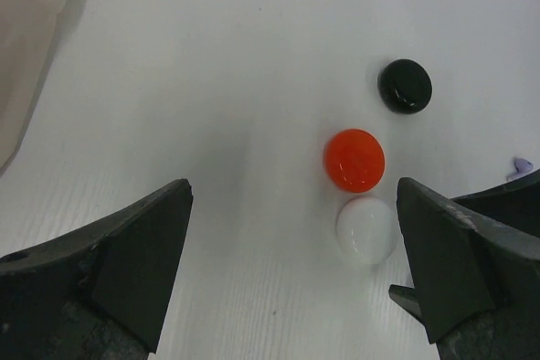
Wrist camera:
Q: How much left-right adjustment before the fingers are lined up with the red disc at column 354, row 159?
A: The TCP must translate sideways to align with the red disc at column 354, row 159, by 0.045 m right.
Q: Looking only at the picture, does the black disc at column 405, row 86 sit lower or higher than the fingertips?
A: In the picture, the black disc at column 405, row 86 appears higher than the fingertips.
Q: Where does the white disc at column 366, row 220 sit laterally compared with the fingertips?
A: The left/right displacement of the white disc at column 366, row 220 relative to the tool tip is 0.056 m right.
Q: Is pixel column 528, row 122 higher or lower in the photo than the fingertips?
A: Pixel column 528, row 122 is higher in the photo.
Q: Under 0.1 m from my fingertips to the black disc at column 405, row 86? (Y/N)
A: N.
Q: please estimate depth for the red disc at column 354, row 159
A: The distance between the lens and the red disc at column 354, row 159 is 0.264 m.
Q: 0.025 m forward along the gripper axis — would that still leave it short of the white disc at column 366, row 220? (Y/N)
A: Y.
